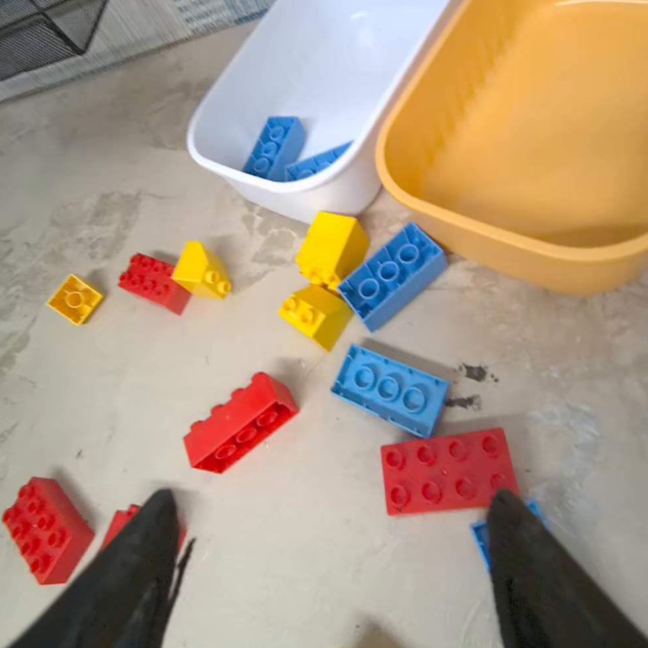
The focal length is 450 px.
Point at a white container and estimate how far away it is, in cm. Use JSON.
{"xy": [328, 54], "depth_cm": 43.2}
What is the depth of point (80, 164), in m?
0.529
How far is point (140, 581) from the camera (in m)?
0.076
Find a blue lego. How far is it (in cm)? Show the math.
Position in the image: (390, 280)
Opposite edges: (374, 253), (413, 298)
Size in the image = sqrt((413 - 374)**2 + (298 - 253)**2) = 60 px
Physical size ~ 3.7 cm
Depth = focal length * physical size / size in the image = 450 * 3.7 / 60 = 27.8 cm
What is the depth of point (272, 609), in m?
0.238
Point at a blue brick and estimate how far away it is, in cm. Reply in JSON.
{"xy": [280, 142], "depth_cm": 37.6}
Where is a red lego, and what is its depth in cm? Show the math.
Position in the image: (442, 475)
Opposite edges: (384, 483), (511, 465)
Size in the image = sqrt((511 - 384)**2 + (483 - 465)**2) = 128 px
Physical size ~ 6.3 cm
Depth = focal length * physical size / size in the image = 450 * 6.3 / 128 = 22.1 cm
